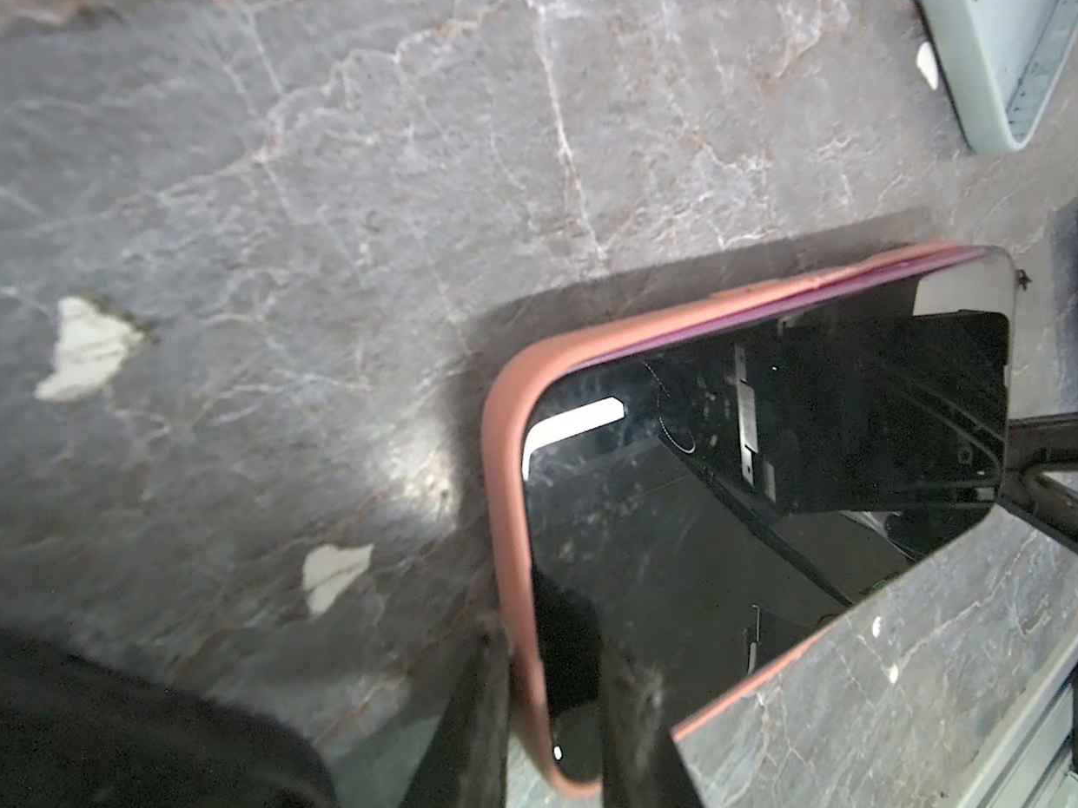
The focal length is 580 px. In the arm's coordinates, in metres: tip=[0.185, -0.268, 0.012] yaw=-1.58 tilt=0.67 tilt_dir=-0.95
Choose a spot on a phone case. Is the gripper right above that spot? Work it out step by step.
Phone case: at (505, 447)
Where the gripper would land: (539, 665)
Offset right in the image ≈ -0.008 m
Offset up in the image ≈ 0.036 m
Image right, in the arm's axes = (cos(yaw), sin(yaw)) = (cos(-1.58), sin(-1.58)) = (-0.009, -1.000)
Image up, in the arm's axes = (-sin(yaw), cos(yaw)) = (1.000, -0.009)
Move = offset right · image right + offset up · image up = -0.008 · (-0.009, -1.000) + 0.036 · (1.000, -0.009) = (0.036, 0.008) m
New position = tip + move = (0.185, -0.268) + (0.036, 0.008) = (0.221, -0.260) m
Distance to move = √(0.036² + 0.008²) = 0.037 m
Lined up (within 0.02 m)? 0.037 ≥ 0.02, so no
